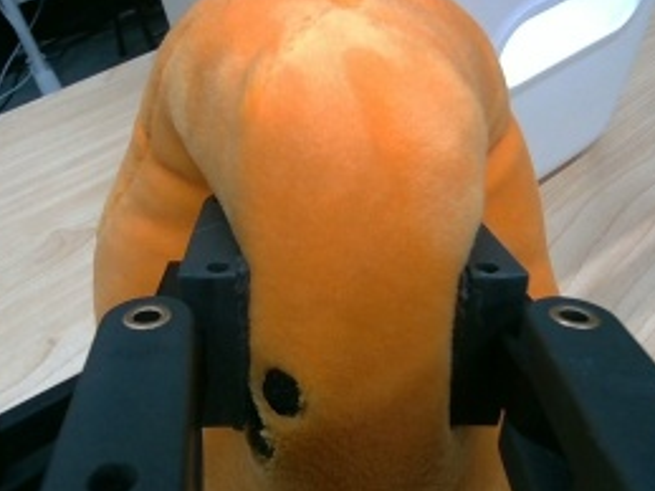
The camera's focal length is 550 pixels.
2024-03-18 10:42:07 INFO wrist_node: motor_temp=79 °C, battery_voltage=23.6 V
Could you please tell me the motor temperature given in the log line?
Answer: It is 79 °C.
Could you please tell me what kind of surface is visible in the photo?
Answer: A light wood-grain tabletop.
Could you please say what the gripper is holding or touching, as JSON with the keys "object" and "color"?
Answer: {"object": "plush toy", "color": "orange"}
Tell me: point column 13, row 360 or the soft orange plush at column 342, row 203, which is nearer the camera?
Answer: The nearer one is the soft orange plush at column 342, row 203.
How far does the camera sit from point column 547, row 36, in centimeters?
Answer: Roughly 23.4 cm from the viewpoint.
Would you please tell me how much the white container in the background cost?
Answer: Sorry, I can't tell its price from the photo.
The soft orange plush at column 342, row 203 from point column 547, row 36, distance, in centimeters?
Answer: Around 19.8 cm.
